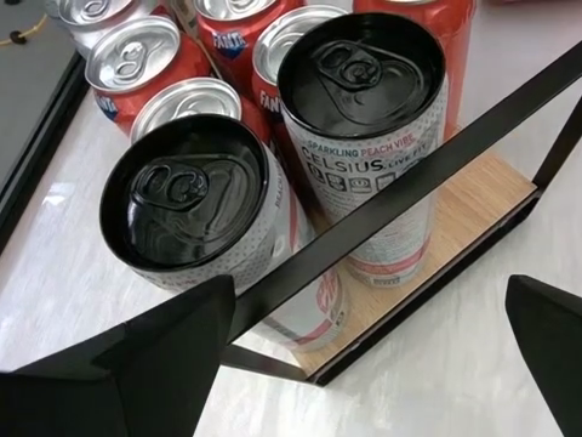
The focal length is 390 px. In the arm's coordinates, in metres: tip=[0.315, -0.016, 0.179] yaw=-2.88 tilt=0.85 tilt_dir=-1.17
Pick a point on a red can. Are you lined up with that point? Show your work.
Red can: pixel (201, 95)
Where the gripper would land if lowered vertically: (387, 373)
Gap right in the picture ≈ -0.073 m
Gap up in the picture ≈ 0.102 m
Picture right, in the arm's axes = (cos(yaw), sin(yaw)) = (cos(-2.88), sin(-2.88)) = (-0.966, -0.259)
Picture up, in the arm's axes = (-sin(yaw), cos(yaw)) = (0.259, -0.966)
Move = gap right × picture right + gap up × picture up = -0.073 × (-0.966, -0.259) + 0.102 × (0.259, -0.966) = (0.097, -0.080) m
Goal = tip + move = (0.315, -0.016) + (0.097, -0.080) = (0.412, -0.096) m
Length of the move = √(0.097² + (-0.080)²) = 0.126 m
Lined up (within 0.02 m)? 0.126 ≥ 0.02, so no
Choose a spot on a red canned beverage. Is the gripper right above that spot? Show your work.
Red canned beverage: pixel (146, 56)
Where the gripper would land if lowered vertically: (387, 373)
Gap right in the picture ≈ -0.110 m
Gap up in the picture ≈ 0.137 m
Picture right, in the arm's axes = (cos(yaw), sin(yaw)) = (cos(-2.88), sin(-2.88)) = (-0.966, -0.259)
Picture up, in the arm's axes = (-sin(yaw), cos(yaw)) = (0.259, -0.966)
Move = gap right × picture right + gap up × picture up = -0.110 × (-0.966, -0.259) + 0.137 × (0.259, -0.966) = (0.142, -0.104) m
Goal = tip + move = (0.315, -0.016) + (0.142, -0.104) = (0.457, -0.120) m
Length of the move = √(0.142² + (-0.104)²) = 0.176 m
Lined up (within 0.02 m)? 0.176 ≥ 0.02, so no
